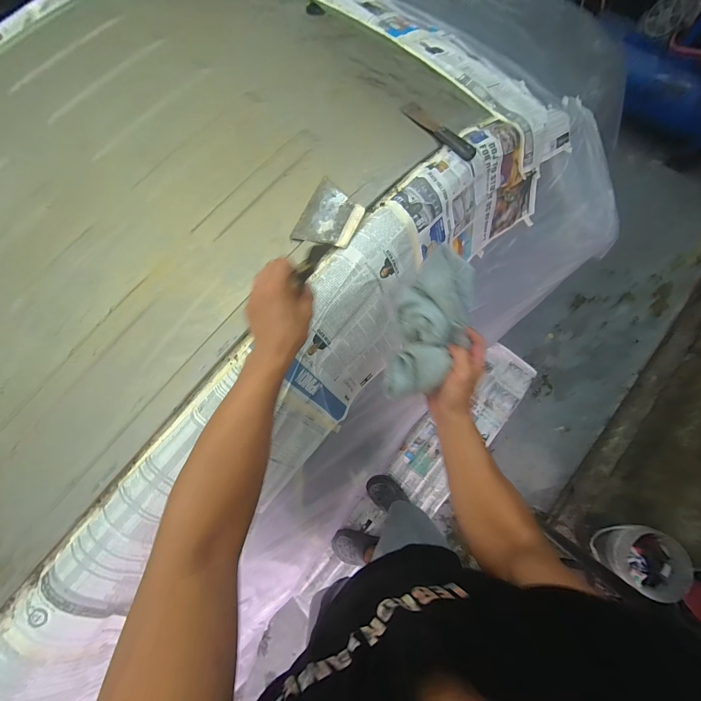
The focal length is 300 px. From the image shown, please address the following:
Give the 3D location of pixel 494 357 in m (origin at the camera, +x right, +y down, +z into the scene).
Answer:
(0.667, 0.032, 1.373)

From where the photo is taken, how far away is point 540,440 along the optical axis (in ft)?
6.620

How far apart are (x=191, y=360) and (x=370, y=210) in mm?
425

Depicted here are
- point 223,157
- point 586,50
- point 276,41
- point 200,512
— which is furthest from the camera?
point 586,50

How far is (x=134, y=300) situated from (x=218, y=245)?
0.171 meters

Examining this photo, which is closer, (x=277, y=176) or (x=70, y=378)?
(x=70, y=378)

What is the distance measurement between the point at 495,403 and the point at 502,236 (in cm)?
78.1

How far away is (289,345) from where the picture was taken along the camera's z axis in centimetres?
36.1

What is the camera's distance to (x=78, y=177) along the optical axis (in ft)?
1.874

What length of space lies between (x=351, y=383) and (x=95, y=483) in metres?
0.458

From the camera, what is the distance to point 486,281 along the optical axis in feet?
2.979

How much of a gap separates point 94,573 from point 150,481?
15.4 cm

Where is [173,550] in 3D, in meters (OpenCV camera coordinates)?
(-0.152, 0.171, 0.253)

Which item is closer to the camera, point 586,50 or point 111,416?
point 111,416

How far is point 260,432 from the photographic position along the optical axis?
32.9 centimetres

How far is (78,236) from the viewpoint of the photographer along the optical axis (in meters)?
0.551

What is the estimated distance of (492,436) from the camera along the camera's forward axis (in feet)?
4.306

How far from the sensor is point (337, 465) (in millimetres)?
821

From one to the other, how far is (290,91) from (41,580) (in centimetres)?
96.4

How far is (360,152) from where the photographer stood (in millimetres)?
601

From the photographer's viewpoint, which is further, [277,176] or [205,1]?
[205,1]

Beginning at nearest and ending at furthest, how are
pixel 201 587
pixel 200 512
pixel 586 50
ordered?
pixel 201 587 → pixel 200 512 → pixel 586 50

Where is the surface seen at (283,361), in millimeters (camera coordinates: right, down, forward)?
(-80, 13, 357)
